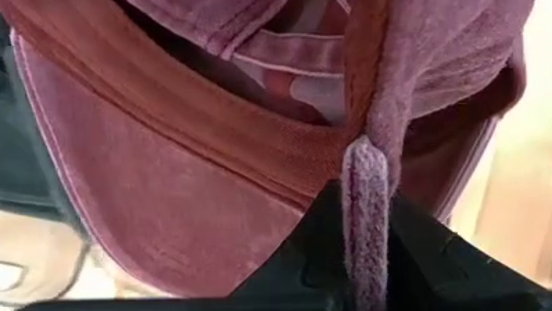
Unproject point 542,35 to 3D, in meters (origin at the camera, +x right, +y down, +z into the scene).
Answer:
(0.173, -0.078, 0.272)

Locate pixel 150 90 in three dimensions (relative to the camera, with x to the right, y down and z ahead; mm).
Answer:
(-47, -25, 177)

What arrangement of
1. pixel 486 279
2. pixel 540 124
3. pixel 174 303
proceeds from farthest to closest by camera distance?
pixel 540 124 > pixel 486 279 > pixel 174 303

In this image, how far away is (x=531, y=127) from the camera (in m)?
0.28

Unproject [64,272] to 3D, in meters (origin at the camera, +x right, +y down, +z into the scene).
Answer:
(-0.156, 0.086, 0.357)

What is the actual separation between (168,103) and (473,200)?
0.21m

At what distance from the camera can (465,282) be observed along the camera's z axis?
0.06 m

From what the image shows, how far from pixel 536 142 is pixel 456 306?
10.62 inches

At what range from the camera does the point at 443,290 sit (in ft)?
0.19

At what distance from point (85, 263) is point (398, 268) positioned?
12.86 inches

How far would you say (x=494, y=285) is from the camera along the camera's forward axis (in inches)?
2.31

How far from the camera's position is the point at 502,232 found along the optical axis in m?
0.29

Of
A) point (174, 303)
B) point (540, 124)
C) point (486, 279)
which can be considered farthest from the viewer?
point (540, 124)

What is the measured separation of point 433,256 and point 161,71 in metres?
0.14

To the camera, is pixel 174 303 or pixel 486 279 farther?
pixel 486 279

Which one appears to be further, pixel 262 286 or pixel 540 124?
pixel 540 124

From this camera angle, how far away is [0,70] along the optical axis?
27.4 centimetres

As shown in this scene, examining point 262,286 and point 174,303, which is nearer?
point 174,303

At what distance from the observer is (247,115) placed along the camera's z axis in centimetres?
17.2

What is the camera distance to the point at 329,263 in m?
0.07

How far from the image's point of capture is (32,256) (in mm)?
362

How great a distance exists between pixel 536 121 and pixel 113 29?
25.3 centimetres

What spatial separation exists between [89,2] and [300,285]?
15.5 cm
